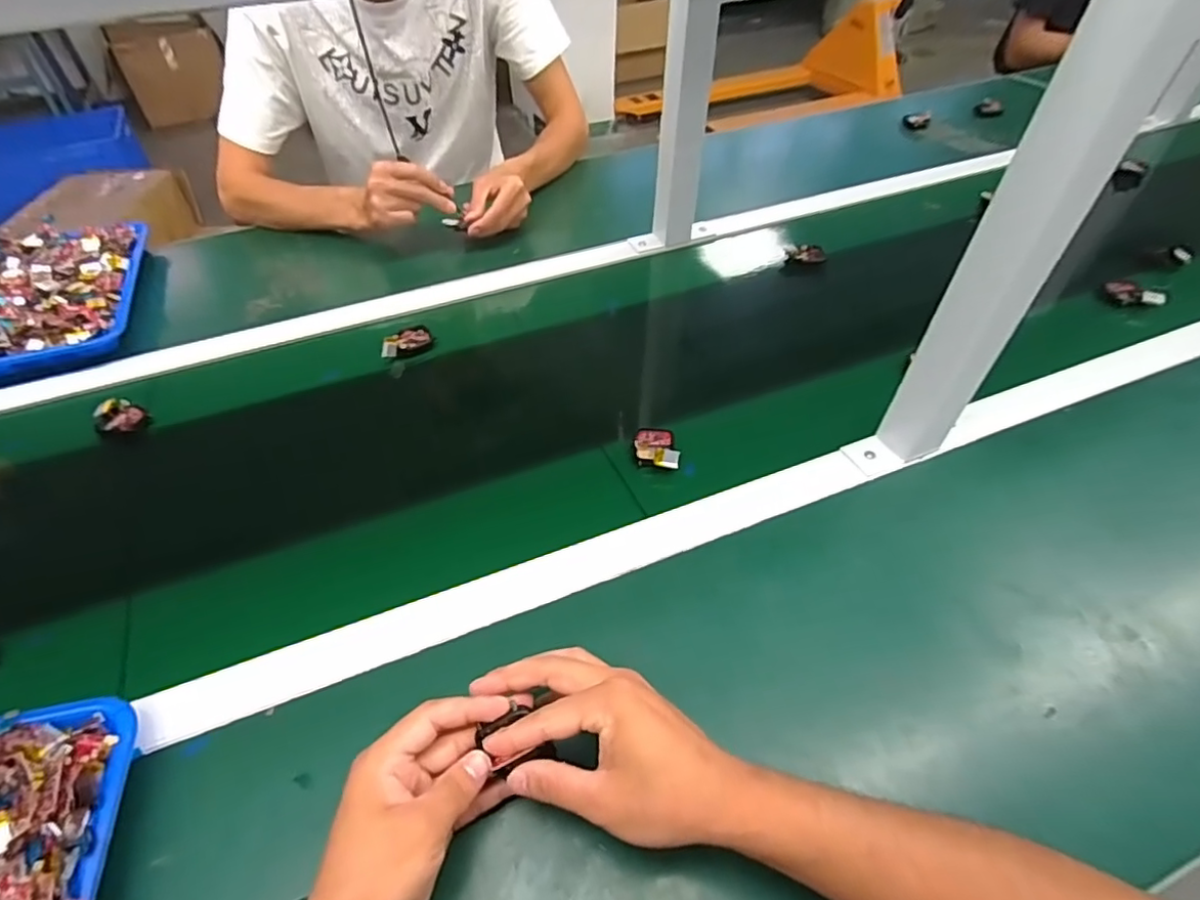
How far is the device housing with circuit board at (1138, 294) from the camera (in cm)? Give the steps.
Edges: (1101, 293), (1167, 293)
Real size ≈ 7.4 cm
Apparent size = 1167 - 1101 = 66 px
Focal length ≈ 600 px
Distance = focal length * real size / apparent size = 600 * 7.4 / 66 = 67.3 cm
